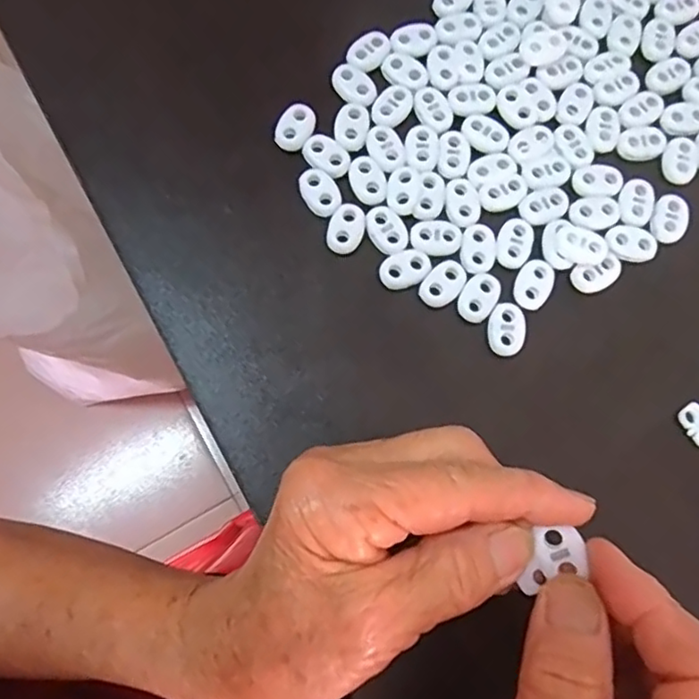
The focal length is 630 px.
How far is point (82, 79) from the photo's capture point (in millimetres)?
371

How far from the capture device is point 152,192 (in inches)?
10.67

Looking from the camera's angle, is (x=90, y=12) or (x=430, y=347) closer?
(x=430, y=347)

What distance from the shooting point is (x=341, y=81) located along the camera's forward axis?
0.29 m

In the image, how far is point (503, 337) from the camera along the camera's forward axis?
267 millimetres

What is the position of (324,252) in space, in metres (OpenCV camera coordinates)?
(-0.011, -0.042, 0.274)

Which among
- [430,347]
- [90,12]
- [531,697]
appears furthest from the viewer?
[90,12]

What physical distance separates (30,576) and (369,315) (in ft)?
0.55

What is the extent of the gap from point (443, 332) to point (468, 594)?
0.12 m

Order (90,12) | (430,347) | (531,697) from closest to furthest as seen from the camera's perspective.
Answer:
(531,697)
(430,347)
(90,12)

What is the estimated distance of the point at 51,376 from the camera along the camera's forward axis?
85.9 cm

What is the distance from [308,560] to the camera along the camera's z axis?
174 mm

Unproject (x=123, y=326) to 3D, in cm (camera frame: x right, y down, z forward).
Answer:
(-17.4, -1.8, 48.8)

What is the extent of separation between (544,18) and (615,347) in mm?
163

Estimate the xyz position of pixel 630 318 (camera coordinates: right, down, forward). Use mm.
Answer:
(123, -13, 276)

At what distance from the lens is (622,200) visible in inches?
11.19

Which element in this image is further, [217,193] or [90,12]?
[90,12]

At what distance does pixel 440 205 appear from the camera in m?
0.28

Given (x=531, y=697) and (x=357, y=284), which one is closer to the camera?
(x=531, y=697)

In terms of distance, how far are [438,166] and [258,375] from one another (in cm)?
12.3

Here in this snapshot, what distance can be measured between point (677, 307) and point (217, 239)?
0.20 metres

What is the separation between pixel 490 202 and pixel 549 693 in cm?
19.4

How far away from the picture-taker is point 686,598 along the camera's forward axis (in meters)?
0.25
